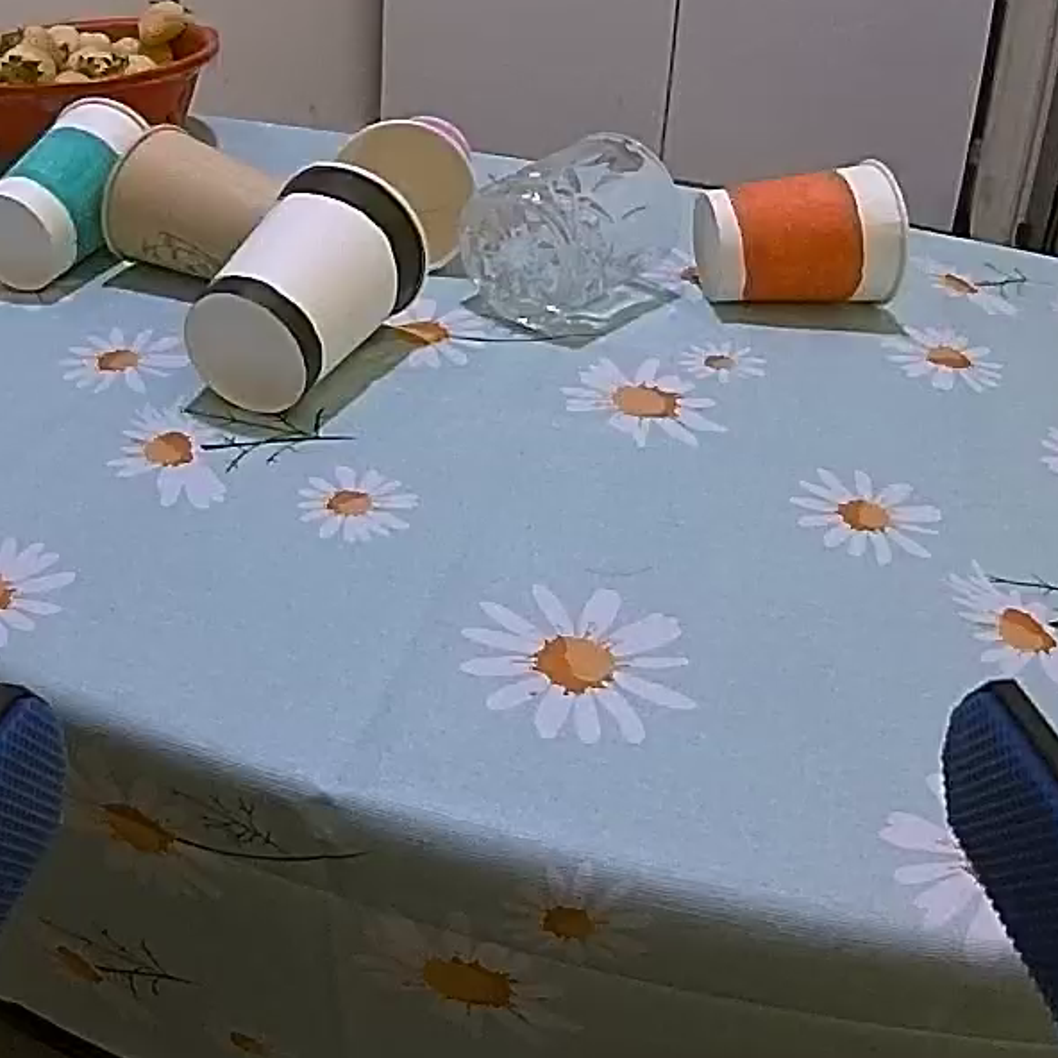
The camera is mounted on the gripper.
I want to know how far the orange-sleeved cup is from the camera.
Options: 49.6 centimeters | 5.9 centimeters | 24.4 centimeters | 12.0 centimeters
49.6 centimeters
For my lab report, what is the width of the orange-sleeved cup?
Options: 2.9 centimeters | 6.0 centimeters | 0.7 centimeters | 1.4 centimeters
6.0 centimeters
